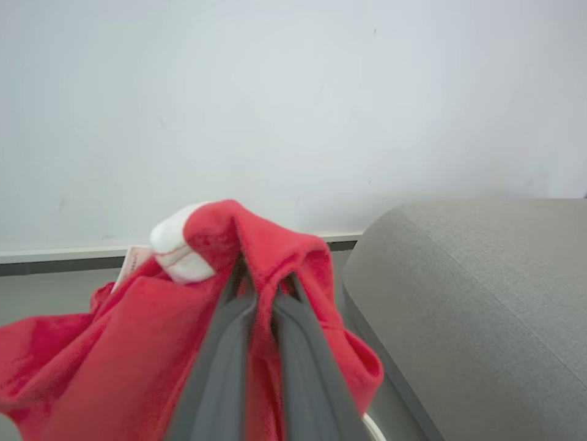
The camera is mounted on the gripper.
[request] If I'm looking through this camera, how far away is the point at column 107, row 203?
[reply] 23.7 inches
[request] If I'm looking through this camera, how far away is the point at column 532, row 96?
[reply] 36.7 inches
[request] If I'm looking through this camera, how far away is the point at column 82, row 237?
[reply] 24.5 inches
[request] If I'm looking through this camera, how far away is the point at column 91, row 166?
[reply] 21.6 inches
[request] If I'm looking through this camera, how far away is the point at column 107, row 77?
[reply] 19.0 inches
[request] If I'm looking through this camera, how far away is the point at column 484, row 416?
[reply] 17.1 inches
